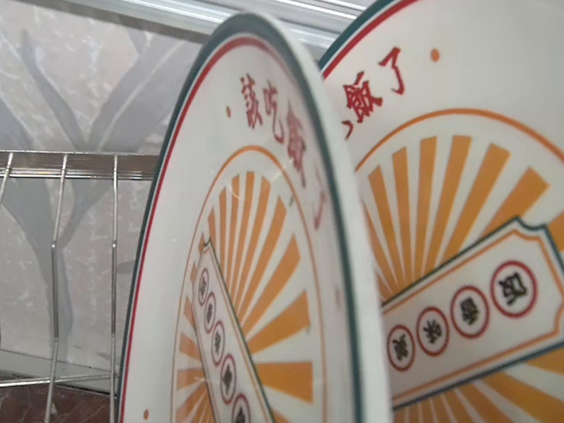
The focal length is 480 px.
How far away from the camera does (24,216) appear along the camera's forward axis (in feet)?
1.365

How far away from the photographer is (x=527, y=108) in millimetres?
115

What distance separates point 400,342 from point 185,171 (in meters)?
0.088

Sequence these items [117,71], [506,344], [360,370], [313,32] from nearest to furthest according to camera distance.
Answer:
[360,370], [506,344], [313,32], [117,71]

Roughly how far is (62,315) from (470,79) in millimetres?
471

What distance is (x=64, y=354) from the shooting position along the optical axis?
0.519 m

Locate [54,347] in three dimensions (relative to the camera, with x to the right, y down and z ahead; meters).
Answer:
(-0.232, 0.128, 0.483)

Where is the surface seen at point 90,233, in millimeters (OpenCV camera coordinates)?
(-174, 18, 426)

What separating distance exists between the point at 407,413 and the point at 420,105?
0.086 m

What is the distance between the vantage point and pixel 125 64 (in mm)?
330

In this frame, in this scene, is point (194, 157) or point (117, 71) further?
point (117, 71)

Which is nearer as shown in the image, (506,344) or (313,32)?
(506,344)

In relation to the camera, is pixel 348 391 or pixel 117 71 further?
pixel 117 71

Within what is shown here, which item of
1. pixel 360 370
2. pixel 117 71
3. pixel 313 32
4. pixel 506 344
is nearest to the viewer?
pixel 360 370

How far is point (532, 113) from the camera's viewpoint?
11.5cm

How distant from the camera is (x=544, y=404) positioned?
11.0 centimetres

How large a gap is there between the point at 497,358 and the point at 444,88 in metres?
0.069

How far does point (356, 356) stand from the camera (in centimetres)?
5.3

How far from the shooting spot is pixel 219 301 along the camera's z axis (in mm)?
147

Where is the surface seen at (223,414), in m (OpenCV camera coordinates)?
(-0.017, 0.052, 0.136)

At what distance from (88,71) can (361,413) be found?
0.338m

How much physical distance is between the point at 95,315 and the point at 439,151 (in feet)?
1.415

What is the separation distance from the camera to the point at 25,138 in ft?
1.208
